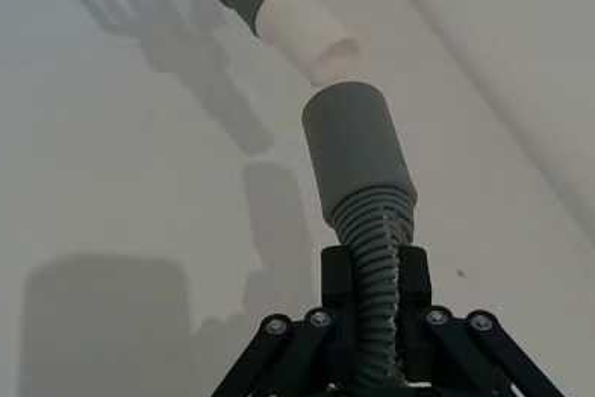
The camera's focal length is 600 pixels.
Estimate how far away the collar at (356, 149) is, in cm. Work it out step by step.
Actual span ≈ 2.8 cm
Opposite edges: (312, 160), (399, 140)
Span in pixels = √((399 - 312)² + (160 - 140)²) = 89 px
Depth = focal length × actual span / span in pixels = 600 × 2.8 / 89 = 18.9 cm
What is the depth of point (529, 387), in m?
0.132
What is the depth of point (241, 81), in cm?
36.0
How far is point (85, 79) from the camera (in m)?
0.302
